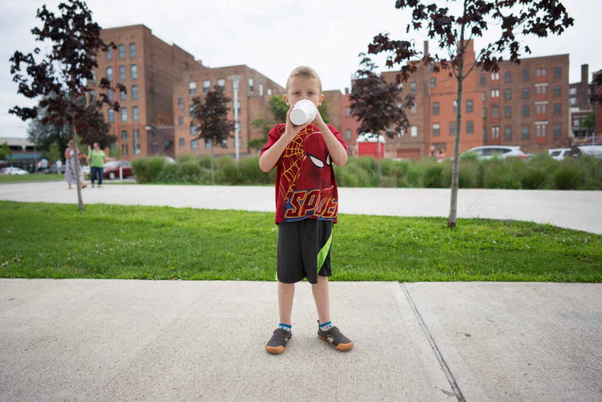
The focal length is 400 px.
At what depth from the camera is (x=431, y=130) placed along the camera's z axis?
162 ft

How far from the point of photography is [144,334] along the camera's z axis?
261 cm

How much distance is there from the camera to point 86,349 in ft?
7.86

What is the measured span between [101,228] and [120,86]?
366 cm

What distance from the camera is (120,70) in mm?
54094

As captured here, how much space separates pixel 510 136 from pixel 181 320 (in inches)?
2445

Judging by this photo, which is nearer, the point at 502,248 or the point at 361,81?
the point at 502,248

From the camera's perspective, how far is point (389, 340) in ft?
8.07

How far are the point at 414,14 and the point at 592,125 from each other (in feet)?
246

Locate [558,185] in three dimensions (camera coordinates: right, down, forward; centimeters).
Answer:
(748, -45, 1176)

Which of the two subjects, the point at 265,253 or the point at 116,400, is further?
the point at 265,253

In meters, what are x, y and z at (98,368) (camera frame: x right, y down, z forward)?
(-1.10, 0.91, 2.19)

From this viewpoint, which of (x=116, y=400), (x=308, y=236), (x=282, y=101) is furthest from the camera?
(x=282, y=101)

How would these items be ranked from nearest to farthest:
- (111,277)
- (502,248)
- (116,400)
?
(116,400) < (111,277) < (502,248)

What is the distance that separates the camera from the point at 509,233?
5.29 m

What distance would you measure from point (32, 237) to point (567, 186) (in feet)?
42.3

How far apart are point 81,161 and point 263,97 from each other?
37.6 m

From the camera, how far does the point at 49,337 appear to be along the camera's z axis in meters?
2.57

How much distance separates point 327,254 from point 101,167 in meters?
14.9

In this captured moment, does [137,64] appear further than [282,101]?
Yes

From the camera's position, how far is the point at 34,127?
68.2 meters

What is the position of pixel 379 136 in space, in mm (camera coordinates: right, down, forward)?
(3061, -2511, 15758)

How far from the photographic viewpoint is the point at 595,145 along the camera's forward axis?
20.2 meters
